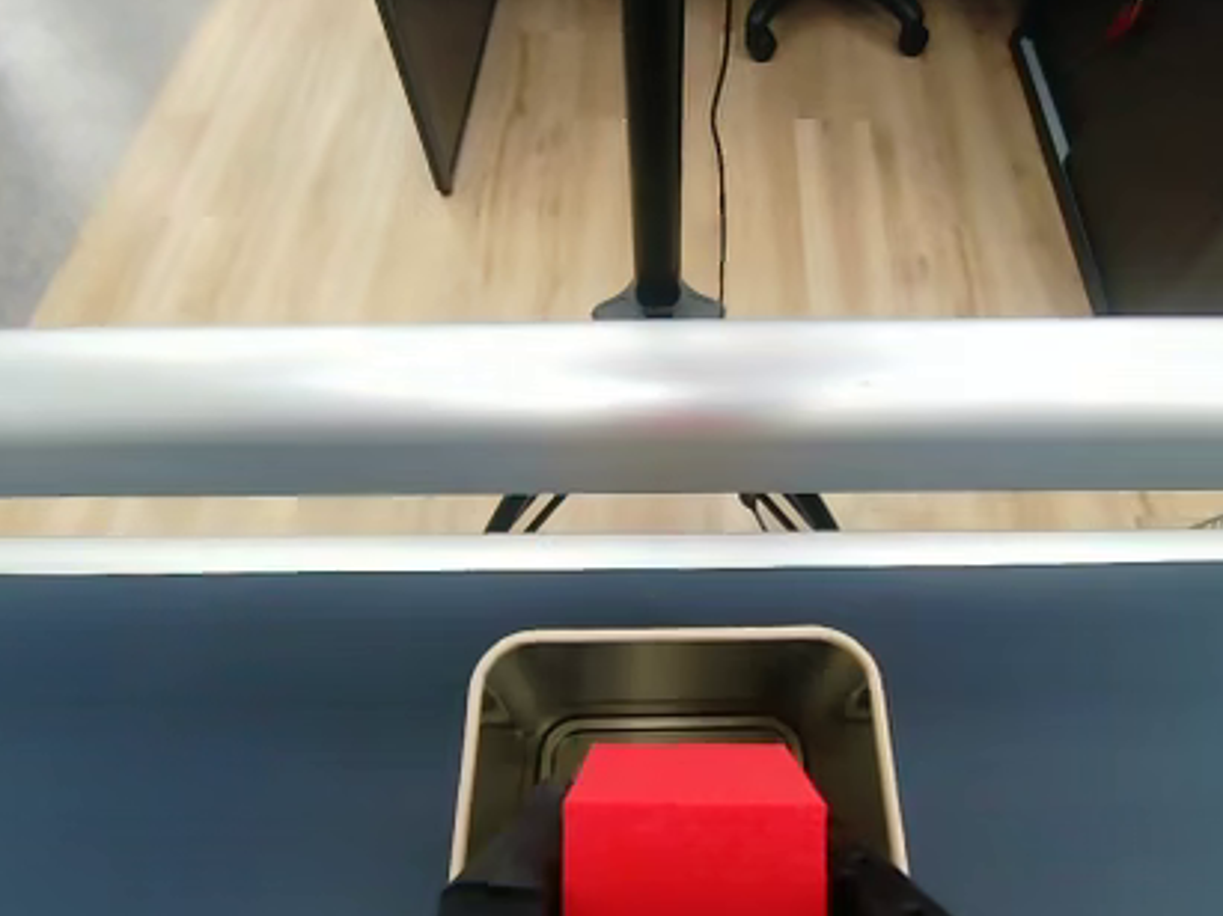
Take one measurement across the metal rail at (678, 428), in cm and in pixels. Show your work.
Physical size ~ 4.2 cm
Edge pixels: (677, 322), (679, 491)
Apparent size = sqrt((679 - 677)**2 + (491 - 322)**2) = 169 px
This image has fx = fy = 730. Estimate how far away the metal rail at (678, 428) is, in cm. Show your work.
Depth = focal length * physical size / apparent size = 730 * 4.2 / 169 = 18.1 cm
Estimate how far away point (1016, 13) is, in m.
1.768
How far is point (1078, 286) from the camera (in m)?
1.519
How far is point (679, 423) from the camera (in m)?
0.175
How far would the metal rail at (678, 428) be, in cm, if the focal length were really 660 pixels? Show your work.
Depth = focal length * physical size / apparent size = 660 * 4.2 / 169 = 16.4 cm
